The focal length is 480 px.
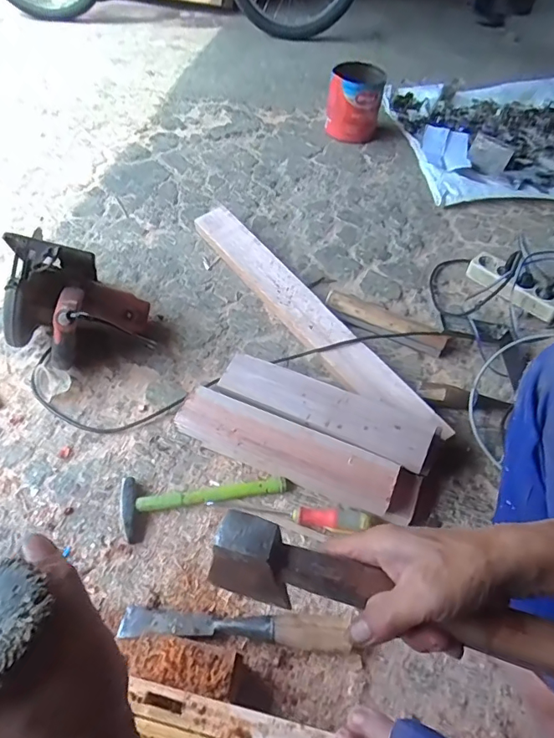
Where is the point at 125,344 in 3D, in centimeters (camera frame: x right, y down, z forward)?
(-27.0, -4.4, 85.4)

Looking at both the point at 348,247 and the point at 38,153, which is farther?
the point at 38,153

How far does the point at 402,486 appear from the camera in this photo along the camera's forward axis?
69.6 cm

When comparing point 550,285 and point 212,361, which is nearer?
point 212,361

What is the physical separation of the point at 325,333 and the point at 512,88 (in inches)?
48.40

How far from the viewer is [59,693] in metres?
0.216

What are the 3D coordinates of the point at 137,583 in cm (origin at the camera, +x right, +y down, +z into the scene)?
(-18.4, 28.3, 63.4)

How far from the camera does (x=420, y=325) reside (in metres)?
0.902

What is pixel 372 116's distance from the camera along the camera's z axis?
1.304 metres

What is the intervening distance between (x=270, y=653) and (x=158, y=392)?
0.431m

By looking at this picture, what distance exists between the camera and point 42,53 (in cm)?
154.3

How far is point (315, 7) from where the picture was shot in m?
1.764

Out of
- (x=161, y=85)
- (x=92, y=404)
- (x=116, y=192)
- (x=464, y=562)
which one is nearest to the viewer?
(x=464, y=562)

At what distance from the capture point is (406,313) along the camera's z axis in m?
0.957

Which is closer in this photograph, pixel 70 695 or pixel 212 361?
pixel 70 695

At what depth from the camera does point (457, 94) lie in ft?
5.078

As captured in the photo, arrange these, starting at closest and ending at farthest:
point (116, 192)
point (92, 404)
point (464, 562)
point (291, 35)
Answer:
point (464, 562) → point (92, 404) → point (116, 192) → point (291, 35)

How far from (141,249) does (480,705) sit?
0.959 m

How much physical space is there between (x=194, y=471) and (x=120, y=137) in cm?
100.0

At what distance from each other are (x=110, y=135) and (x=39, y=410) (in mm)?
865

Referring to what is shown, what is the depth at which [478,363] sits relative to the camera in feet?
2.917

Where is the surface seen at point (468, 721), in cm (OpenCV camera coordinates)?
(22.2, 41.0, 55.8)

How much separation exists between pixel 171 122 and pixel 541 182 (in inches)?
39.88
